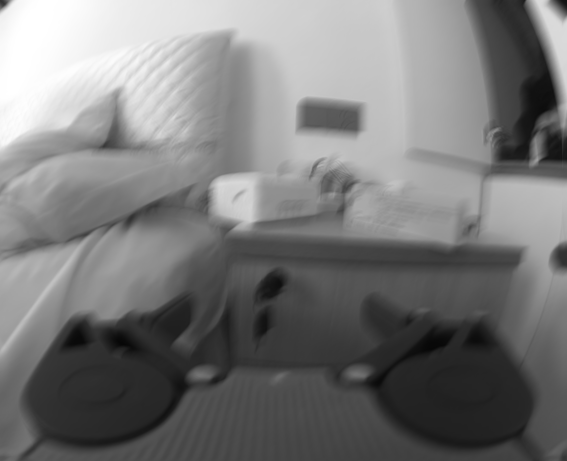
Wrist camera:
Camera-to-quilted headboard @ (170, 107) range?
Approx. 0.533 m.

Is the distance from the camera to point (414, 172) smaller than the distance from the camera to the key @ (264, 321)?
Nope.

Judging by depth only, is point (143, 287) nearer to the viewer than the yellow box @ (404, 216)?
Yep.

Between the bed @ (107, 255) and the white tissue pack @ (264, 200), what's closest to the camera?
The bed.

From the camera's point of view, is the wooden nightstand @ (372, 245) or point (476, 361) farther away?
The wooden nightstand @ (372, 245).

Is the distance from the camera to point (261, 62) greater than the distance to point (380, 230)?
Yep.

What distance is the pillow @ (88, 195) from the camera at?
Approx. 0.263 m.

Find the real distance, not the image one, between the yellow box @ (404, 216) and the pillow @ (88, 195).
Approx. 0.390 m.

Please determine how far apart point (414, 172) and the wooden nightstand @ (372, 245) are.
Approx. 0.560 m.

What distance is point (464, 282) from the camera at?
Approx. 0.274 m.

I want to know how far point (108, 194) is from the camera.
Approx. 0.287 m.

